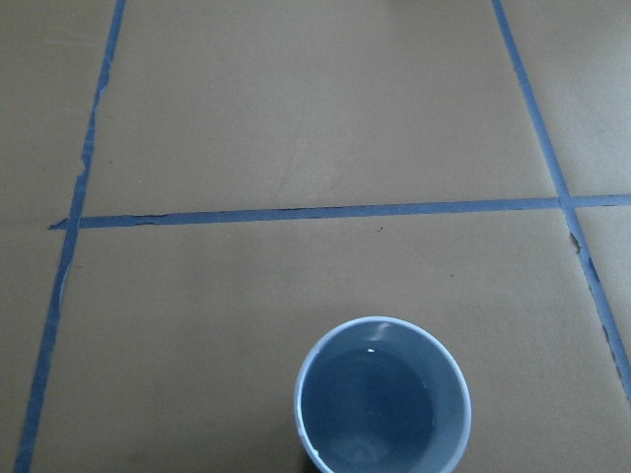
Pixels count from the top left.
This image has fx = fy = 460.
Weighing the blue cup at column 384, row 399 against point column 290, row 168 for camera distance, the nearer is the blue cup at column 384, row 399.
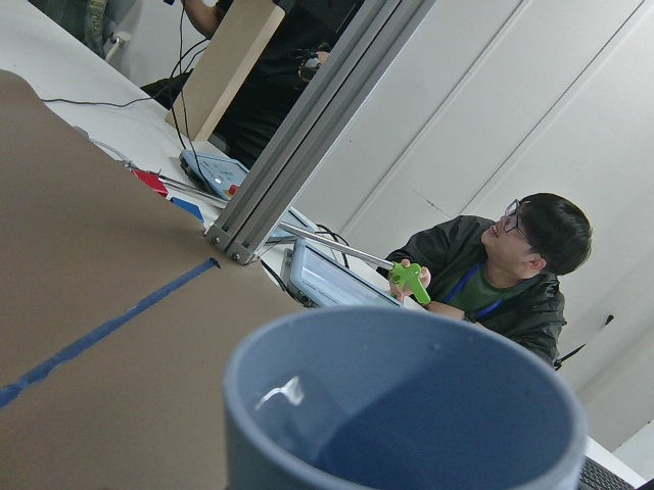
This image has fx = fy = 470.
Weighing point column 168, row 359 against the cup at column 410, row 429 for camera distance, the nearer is the cup at column 410, row 429.
